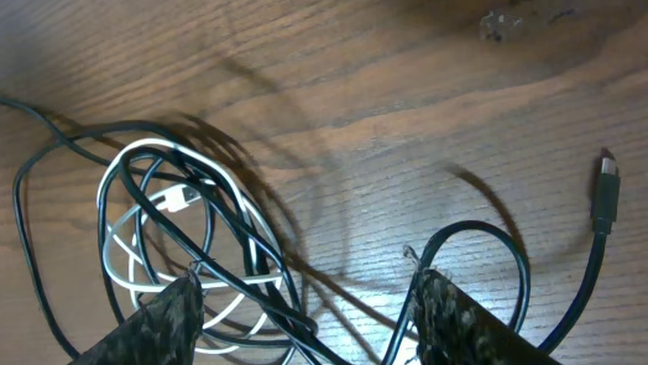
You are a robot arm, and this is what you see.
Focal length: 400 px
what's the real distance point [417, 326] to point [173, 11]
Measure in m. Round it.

0.24

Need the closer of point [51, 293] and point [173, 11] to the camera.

point [173, 11]

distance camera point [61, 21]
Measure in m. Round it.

0.27

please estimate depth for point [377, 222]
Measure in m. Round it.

0.22

